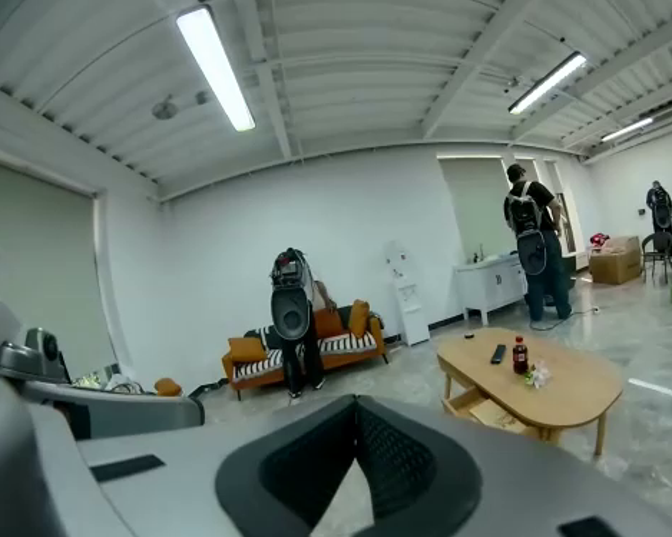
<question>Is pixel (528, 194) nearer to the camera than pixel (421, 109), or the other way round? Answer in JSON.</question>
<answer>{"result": "pixel (528, 194)"}</answer>
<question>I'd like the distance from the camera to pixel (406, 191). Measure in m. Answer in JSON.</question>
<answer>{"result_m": 2.97}</answer>
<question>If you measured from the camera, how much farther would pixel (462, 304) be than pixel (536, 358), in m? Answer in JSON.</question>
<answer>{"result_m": 2.16}</answer>
